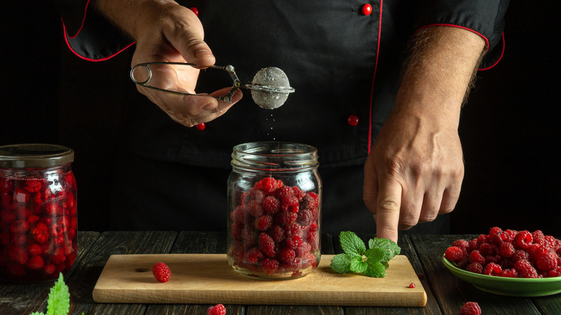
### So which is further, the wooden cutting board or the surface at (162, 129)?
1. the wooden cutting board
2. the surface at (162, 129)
2

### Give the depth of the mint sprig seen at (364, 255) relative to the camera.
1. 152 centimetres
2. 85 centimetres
2

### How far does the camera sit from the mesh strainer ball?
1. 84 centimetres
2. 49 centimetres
1

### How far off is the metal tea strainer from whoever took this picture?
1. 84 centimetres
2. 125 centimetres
1

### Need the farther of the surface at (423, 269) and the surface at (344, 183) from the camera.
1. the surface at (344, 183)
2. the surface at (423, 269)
1

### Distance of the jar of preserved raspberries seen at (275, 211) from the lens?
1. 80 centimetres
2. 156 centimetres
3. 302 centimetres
1

